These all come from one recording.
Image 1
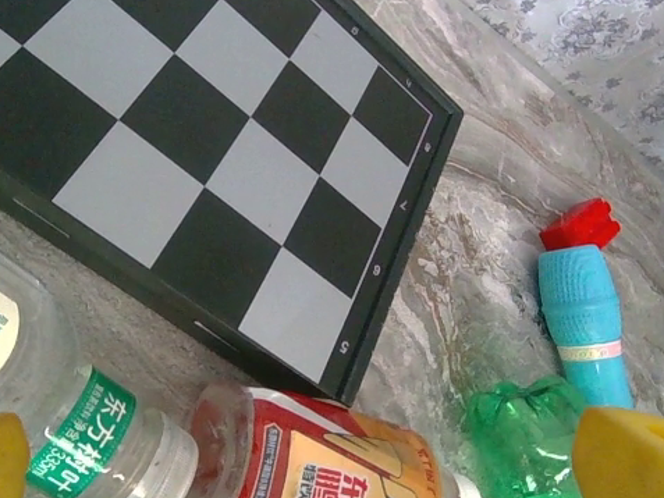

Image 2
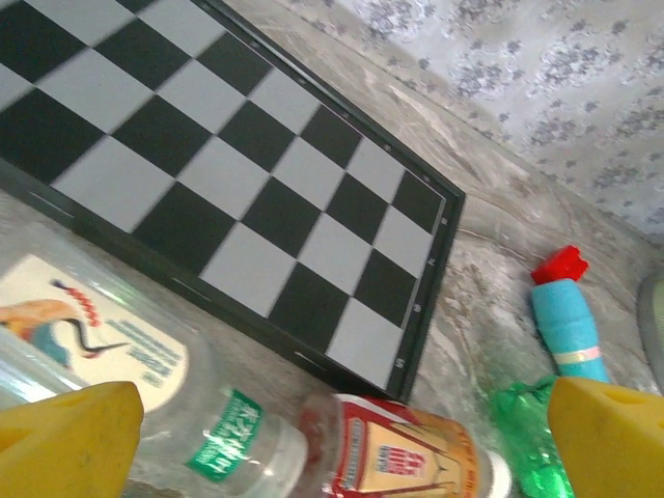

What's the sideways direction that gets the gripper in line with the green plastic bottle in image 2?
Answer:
right
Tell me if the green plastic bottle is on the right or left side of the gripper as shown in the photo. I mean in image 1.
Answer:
right
